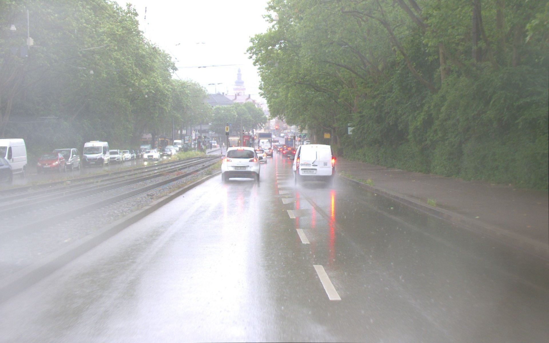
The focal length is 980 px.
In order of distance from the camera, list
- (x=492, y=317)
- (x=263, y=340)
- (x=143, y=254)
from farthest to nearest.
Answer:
1. (x=143, y=254)
2. (x=492, y=317)
3. (x=263, y=340)

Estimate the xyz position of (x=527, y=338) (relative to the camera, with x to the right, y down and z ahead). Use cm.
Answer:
(208, 139, 800)

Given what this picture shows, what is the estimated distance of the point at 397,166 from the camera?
6160 cm

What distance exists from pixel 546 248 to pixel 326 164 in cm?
2697

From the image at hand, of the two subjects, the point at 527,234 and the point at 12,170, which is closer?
the point at 527,234

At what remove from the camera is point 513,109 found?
3466cm

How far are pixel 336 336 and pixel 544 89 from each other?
86.0 feet

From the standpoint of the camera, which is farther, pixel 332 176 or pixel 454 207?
pixel 332 176

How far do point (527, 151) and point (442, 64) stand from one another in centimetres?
2025

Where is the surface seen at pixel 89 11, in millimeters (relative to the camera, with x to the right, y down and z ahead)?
(-14796, -12581, 79264)

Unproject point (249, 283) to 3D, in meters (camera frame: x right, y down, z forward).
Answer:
(-0.26, 1.29, 10.99)

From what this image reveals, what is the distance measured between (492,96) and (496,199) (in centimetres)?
1005

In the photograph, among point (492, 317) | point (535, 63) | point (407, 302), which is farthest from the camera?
point (535, 63)

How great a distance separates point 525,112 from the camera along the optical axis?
3296 centimetres

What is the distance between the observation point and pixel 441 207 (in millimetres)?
23674

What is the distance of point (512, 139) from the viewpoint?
34.9 m

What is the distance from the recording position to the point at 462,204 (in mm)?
23149

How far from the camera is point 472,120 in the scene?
1534 inches

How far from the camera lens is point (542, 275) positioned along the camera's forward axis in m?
11.6

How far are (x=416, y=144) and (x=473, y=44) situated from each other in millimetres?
16573

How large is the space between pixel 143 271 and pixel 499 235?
768 centimetres

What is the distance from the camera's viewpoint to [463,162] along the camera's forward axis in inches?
1732

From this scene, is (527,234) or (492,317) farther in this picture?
(527,234)
